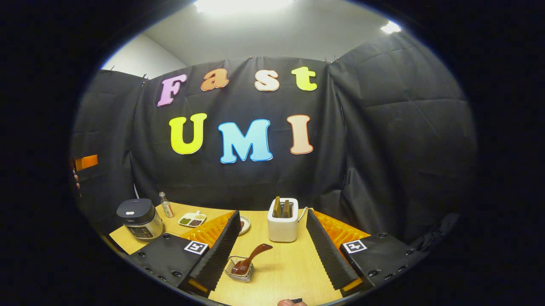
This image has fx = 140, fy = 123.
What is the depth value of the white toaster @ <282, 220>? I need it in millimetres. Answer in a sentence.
From the viewpoint of this photo, the white toaster @ <282, 220> is 477mm away.
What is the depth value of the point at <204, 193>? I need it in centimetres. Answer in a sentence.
The point at <204, 193> lies at roughly 89.5cm from the camera.
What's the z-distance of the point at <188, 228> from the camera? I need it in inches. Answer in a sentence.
Looking through the camera, the point at <188, 228> is about 21.5in away.
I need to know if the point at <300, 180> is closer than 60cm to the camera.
no
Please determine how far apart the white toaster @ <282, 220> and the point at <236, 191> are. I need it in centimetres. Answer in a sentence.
As the crow flies, the white toaster @ <282, 220> to the point at <236, 191> is 53.7cm.
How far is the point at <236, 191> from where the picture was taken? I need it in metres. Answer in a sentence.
The range from the camera to the point at <236, 191> is 0.922m.
